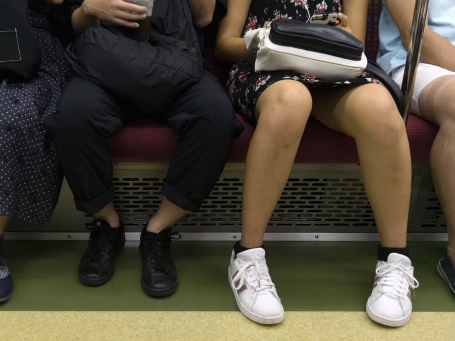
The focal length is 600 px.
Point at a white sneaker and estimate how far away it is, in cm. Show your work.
Location: (392, 291)
Opposite edges: (386, 325), (399, 254)
Apparent span = √((399 − 386)² + (325 − 254)²) = 72 px
True span ≈ 16.9 cm
Depth = focal length × true span / apparent span = 600 × 16.9 / 72 = 140.8 cm
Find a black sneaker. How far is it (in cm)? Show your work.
Location: (158, 263)
Opposite edges: (156, 233), (160, 296)
Apparent span = √((160 − 156)² + (296 − 233)²) = 63 px
True span ≈ 15.8 cm
Depth = focal length × true span / apparent span = 600 × 15.8 / 63 = 150.5 cm
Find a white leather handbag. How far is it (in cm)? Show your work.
Location: (307, 49)
Opposite edges: (245, 38), (365, 58)
Apparent span = √((365 − 245)² + (58 − 38)²) = 122 px
True span ≈ 27.9 cm
Depth = focal length × true span / apparent span = 600 × 27.9 / 122 = 137.2 cm
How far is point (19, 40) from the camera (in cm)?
145.1
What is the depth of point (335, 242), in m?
1.724
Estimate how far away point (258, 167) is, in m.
1.391
